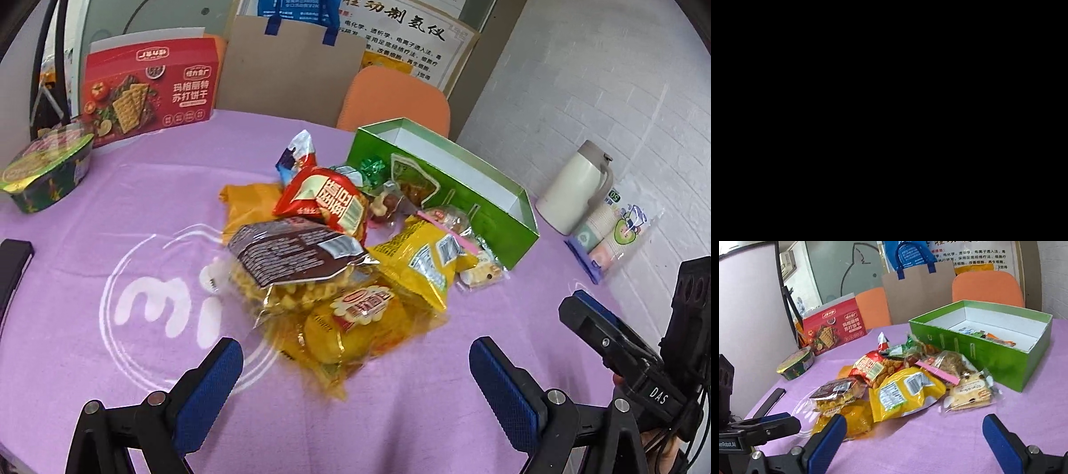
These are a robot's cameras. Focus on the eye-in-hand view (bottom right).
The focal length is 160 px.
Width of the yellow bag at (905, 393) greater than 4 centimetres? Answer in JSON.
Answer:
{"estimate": true}
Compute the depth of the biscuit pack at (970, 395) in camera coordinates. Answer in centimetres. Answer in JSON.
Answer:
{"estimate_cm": 21.0}
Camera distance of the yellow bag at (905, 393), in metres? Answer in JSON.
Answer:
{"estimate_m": 0.218}
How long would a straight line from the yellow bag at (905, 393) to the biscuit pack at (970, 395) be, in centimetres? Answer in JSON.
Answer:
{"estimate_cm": 8.8}
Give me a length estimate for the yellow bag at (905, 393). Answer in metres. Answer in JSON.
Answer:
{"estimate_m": 0.102}
